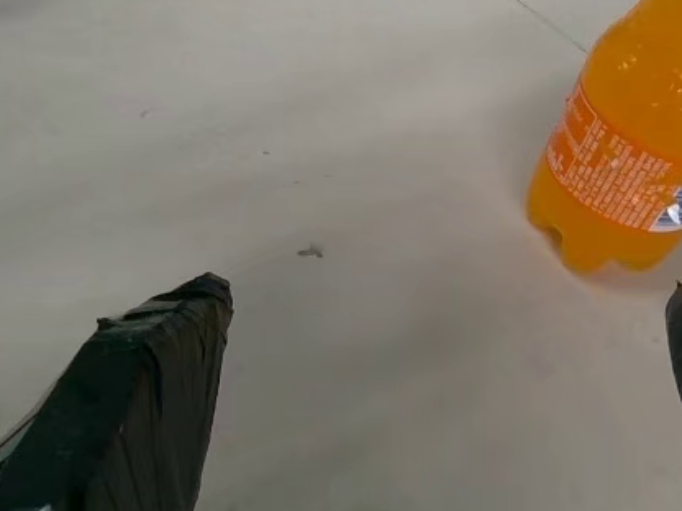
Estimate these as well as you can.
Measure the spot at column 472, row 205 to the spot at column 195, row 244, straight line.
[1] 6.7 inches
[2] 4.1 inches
2

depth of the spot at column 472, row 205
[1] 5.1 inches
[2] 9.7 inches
2

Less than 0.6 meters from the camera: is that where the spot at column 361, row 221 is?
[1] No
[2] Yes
2

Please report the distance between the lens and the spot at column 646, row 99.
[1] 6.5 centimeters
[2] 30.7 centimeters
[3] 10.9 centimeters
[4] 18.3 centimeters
4

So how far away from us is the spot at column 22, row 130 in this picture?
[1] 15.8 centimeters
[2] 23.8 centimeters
2

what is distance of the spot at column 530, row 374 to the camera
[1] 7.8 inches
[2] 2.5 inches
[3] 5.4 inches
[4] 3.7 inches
1

